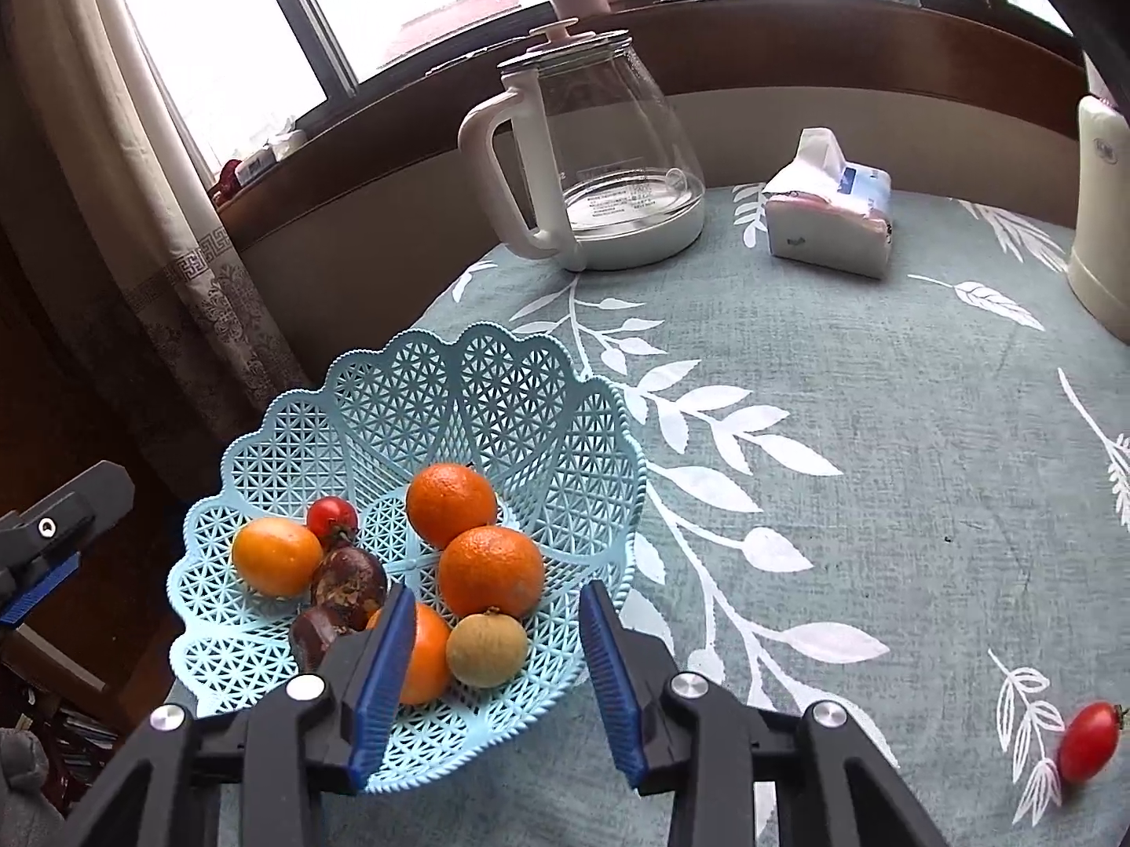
In a mirror-image copy of this photo, is the tissue pack to the left or right of the yellow fruit @ (486, 648)?
left

With equal real widths, which would appear narrower in the image: the yellow fruit @ (486, 648) or the tissue pack?
the tissue pack

By the rule that equal-sized things look smaller with distance, which of two equal-sized objects at these positions would seem smallest, the tissue pack or the yellow fruit @ (486, 648)?
the tissue pack

Ignoring the half of the frame that the tissue pack is missing from, which half remains to look at, left or right?
right

If a waterline drawn on the image rose steadily from its bottom edge, which of the yellow fruit @ (486, 648) or the tissue pack would it reach first?
the yellow fruit

If you crop this photo from the top edge downward, is the tissue pack the last of the two to be cut away, compared with the yellow fruit @ (486, 648)?
no

